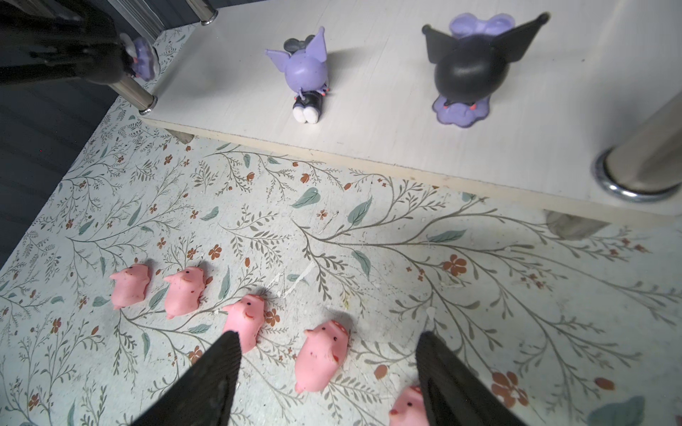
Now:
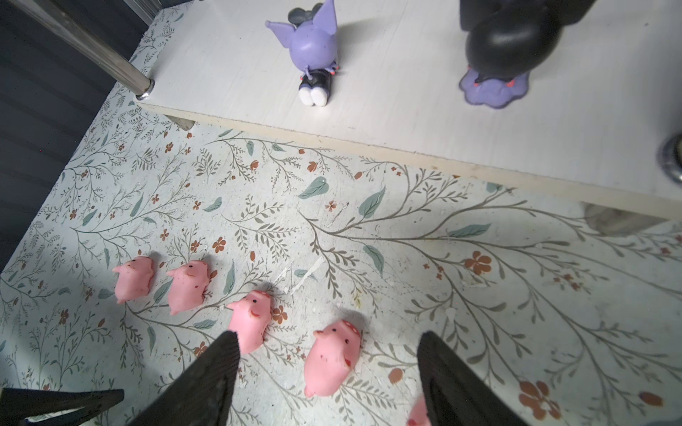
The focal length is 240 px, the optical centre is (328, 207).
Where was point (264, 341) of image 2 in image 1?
[257, 343]
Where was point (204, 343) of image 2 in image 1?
[198, 347]
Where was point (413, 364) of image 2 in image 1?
[397, 360]
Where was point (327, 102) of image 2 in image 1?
[318, 120]
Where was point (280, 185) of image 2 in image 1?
[274, 195]
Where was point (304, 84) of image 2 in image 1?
[297, 104]
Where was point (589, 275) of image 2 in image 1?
[551, 275]
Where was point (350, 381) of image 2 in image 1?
[338, 378]
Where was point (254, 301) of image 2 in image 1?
[248, 304]
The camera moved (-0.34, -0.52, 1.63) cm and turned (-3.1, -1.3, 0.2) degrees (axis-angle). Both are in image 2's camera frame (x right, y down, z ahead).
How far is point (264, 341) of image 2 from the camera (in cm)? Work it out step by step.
Match in image 1: (257, 343)
Lens distortion: small, but non-square pixels can throw off triangulation
Estimated depth ~ 20.8 cm
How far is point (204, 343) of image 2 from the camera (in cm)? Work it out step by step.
Match in image 1: (198, 347)
Lens distortion: small, but non-square pixels can throw off triangulation
Estimated depth ~ 22.8 cm
